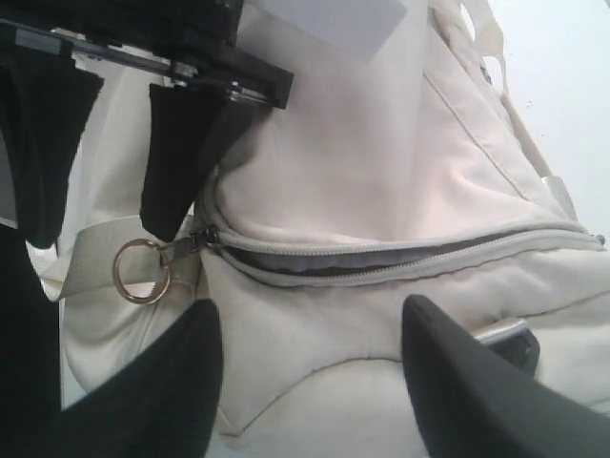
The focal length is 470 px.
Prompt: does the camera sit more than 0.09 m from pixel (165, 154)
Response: yes

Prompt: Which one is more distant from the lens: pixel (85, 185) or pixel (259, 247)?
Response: pixel (85, 185)

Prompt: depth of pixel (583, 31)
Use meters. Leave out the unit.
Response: 0.678

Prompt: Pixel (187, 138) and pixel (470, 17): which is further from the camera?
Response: pixel (470, 17)

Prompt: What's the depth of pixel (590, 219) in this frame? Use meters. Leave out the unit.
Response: 0.523

